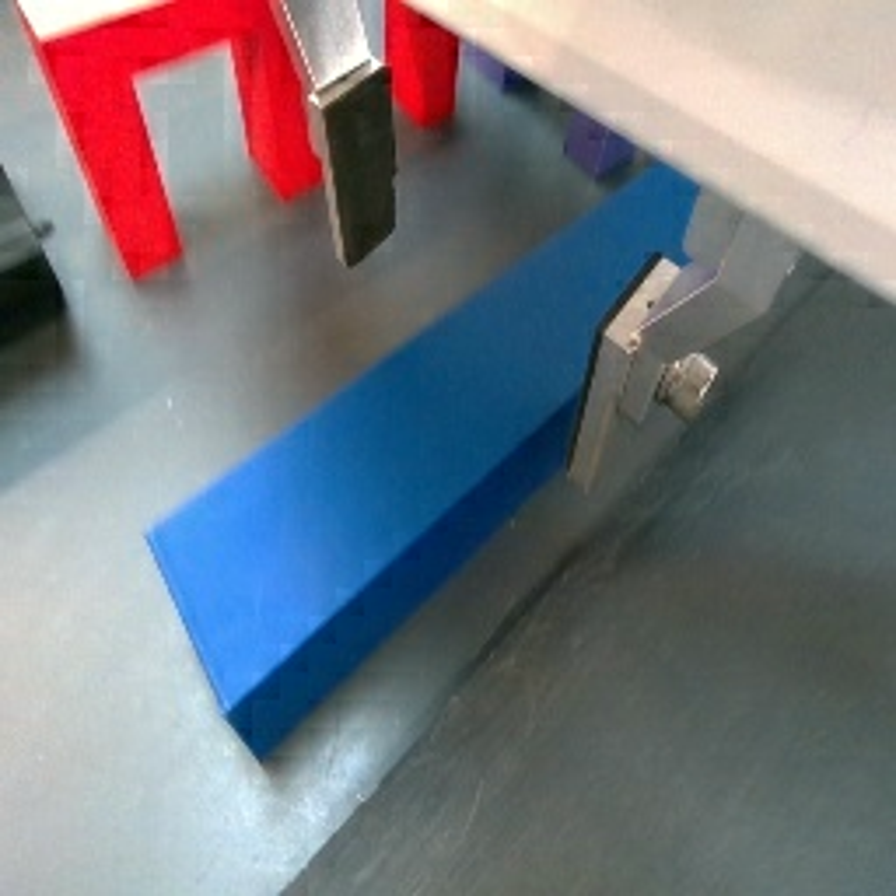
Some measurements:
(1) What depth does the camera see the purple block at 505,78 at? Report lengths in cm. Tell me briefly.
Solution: About 27.2cm.
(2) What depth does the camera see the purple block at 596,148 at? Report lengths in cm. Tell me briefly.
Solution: Around 24.1cm.
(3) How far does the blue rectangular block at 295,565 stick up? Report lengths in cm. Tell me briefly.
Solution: Its top is 3.8cm up.
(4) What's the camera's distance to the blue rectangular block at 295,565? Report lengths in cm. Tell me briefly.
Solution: Depth: 12.0cm.
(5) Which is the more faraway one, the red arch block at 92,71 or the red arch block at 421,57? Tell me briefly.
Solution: The more distant is the red arch block at 421,57.
